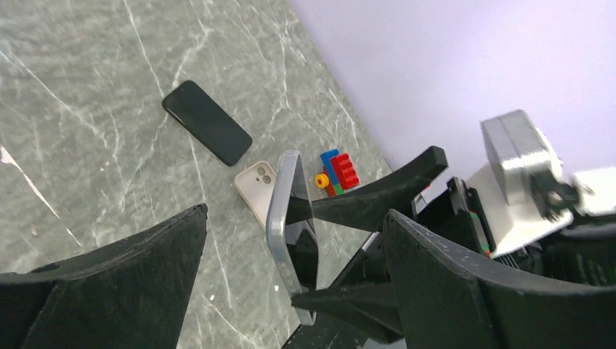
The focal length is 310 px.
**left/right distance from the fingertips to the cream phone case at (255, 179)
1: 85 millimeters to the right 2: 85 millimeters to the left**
2

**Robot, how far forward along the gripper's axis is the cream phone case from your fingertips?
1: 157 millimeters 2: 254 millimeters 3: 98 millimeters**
2

